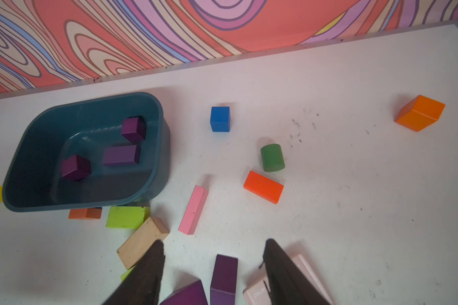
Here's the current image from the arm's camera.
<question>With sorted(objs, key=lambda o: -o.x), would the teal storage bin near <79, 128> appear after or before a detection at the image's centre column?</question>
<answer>after</answer>
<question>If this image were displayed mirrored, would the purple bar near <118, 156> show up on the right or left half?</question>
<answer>right</answer>
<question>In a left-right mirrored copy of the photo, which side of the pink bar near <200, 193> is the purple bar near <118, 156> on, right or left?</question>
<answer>right</answer>
